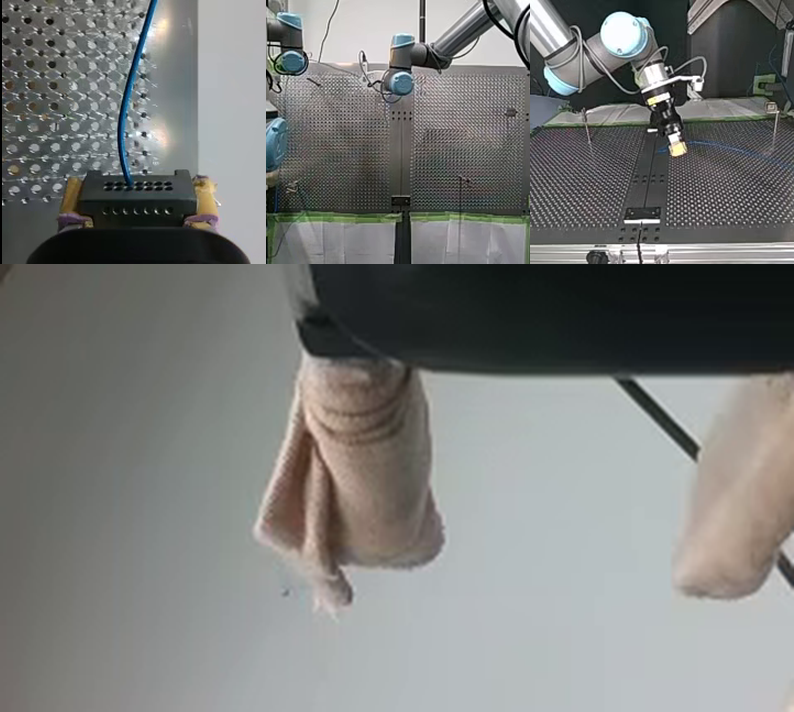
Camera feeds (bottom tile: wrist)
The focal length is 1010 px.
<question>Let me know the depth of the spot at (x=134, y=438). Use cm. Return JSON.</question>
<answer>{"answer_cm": 163}</answer>
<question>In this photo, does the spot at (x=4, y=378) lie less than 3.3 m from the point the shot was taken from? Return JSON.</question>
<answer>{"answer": true}</answer>
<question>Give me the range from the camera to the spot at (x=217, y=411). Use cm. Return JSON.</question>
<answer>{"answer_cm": 155}</answer>
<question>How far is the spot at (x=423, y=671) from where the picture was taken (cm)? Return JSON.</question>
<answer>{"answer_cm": 121}</answer>
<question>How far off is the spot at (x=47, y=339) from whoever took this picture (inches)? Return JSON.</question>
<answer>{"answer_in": 76}</answer>
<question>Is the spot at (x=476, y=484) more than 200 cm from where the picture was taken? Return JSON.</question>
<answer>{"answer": false}</answer>
